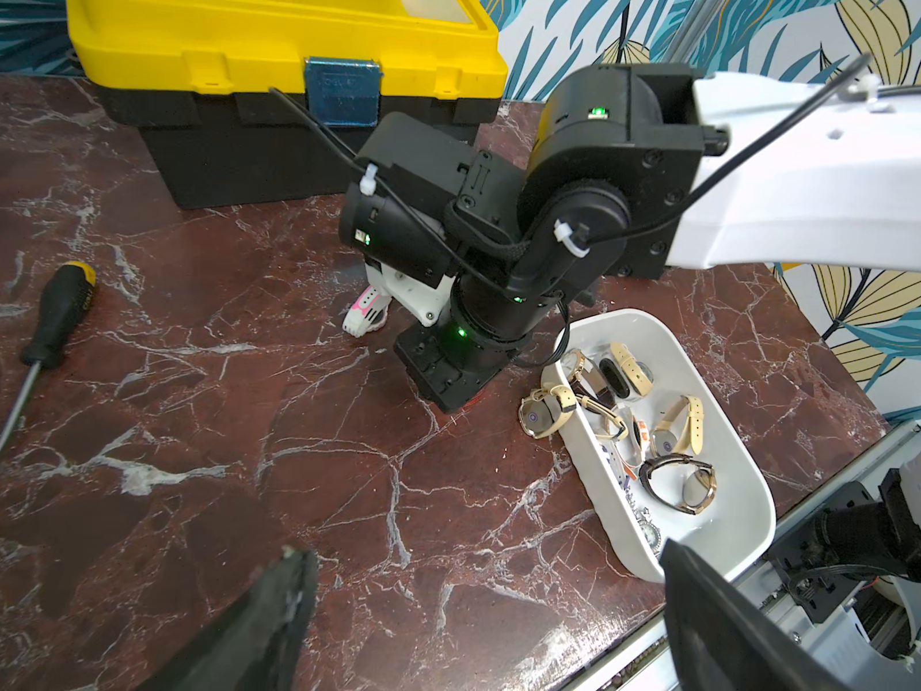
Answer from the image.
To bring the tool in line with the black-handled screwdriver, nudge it left.
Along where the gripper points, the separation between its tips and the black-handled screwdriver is 0.234 metres.
